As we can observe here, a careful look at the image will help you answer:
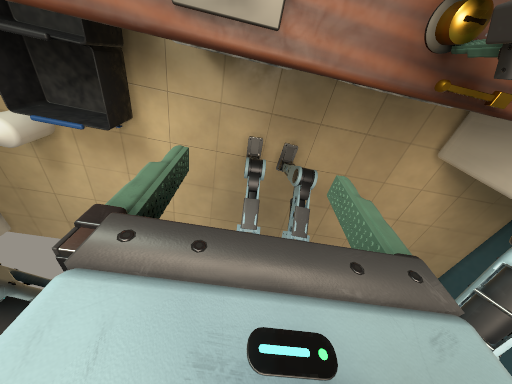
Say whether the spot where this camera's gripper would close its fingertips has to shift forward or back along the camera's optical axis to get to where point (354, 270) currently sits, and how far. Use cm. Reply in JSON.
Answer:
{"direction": "back", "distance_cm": 8.9}

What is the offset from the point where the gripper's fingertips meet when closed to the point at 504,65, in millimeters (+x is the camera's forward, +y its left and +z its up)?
(59, -260, 120)

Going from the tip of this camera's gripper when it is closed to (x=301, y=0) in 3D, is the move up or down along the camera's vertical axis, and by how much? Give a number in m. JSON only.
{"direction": "up", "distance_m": 0.243}

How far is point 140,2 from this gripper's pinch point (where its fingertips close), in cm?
31.7

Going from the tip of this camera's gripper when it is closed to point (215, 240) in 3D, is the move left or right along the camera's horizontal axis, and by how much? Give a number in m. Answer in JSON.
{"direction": "left", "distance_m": 0.018}

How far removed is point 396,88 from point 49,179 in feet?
6.819

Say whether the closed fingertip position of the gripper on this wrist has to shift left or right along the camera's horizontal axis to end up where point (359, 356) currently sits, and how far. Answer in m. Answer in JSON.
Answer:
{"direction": "right", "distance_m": 0.017}

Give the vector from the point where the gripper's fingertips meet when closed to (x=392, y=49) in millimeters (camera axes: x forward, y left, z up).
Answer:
(143, -199, 198)

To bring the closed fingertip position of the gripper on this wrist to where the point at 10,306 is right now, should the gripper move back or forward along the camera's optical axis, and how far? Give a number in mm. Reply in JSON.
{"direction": "forward", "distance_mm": 23}

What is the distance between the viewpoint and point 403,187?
1432mm

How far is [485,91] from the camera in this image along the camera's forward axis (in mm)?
324

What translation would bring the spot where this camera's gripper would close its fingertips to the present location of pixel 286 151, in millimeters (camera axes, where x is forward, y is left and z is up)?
(1103, -189, 243)

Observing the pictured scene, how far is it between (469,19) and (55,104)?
5.571 feet

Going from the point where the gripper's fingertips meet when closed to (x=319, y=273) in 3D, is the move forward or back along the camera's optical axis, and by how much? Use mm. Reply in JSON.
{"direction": "back", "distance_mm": 93}

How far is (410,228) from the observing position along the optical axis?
1660 mm

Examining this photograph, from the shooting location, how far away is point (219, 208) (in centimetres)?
157.5

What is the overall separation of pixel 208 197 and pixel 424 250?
1.996m

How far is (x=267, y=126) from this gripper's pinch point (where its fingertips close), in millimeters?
1120

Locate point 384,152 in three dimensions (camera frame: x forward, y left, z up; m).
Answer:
(1.283, -0.834, 0.256)

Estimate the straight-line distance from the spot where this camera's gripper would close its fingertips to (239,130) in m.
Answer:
1.133
